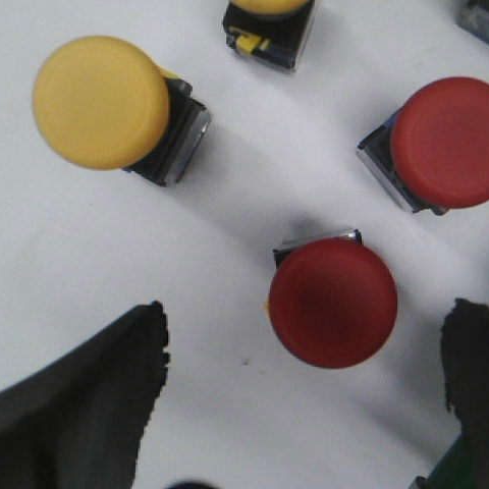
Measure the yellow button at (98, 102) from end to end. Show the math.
Physical span ≈ 3.8 cm
Endpoints: (33, 102), (168, 102)
Span in the image = 168 - 33 = 135 px
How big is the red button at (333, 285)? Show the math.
Physical span ≈ 3.8 cm
Endpoints: (333, 238), (333, 367)
Span in the image = 367 - 238 = 129 px
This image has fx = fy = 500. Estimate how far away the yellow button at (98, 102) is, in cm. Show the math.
Distance from the camera = focal length · physical span / span in the image = 500 · 3.8 / 135 = 14.1 cm
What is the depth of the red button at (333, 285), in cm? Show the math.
Distance from the camera = focal length · physical span / span in the image = 500 · 3.8 / 129 = 14.7 cm
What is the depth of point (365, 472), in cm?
22.4
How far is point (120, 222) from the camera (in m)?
0.218
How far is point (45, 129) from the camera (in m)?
0.143
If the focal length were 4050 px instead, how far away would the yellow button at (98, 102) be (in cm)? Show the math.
Distance from the camera = focal length · physical span / span in the image = 4050 · 3.8 / 135 = 114.0 cm
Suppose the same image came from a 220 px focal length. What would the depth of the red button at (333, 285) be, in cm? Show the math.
Distance from the camera = focal length · physical span / span in the image = 220 · 3.8 / 129 = 6.5 cm
